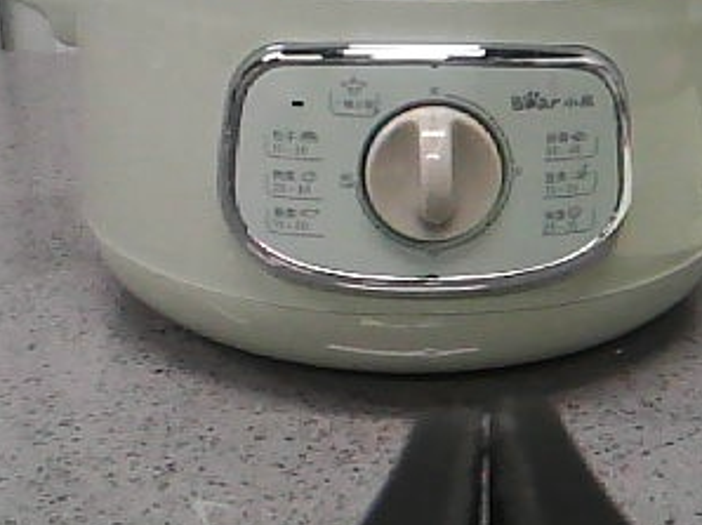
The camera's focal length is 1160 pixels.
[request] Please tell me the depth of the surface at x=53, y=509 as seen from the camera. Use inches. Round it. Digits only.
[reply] 13
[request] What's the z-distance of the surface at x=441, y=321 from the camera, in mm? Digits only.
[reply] 349
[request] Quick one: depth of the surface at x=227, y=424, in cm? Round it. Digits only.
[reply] 37
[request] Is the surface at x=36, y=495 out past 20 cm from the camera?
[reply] Yes
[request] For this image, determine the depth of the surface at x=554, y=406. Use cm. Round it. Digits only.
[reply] 37
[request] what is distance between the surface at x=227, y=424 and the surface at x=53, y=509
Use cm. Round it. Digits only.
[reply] 6
